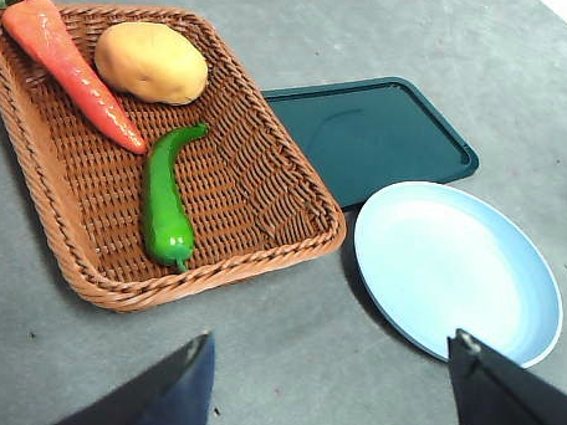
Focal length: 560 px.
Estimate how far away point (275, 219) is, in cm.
45.4
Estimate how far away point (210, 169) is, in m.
0.476
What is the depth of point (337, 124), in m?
0.597
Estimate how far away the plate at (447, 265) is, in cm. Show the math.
True size ≈ 19.8 cm
Edge pixels: (374, 195), (538, 359)
Size in the image = √((538 - 374)² + (359 - 195)²) = 232 px
Distance = focal length · true size / size in the image = 560 · 19.8 / 232 = 47.8 cm
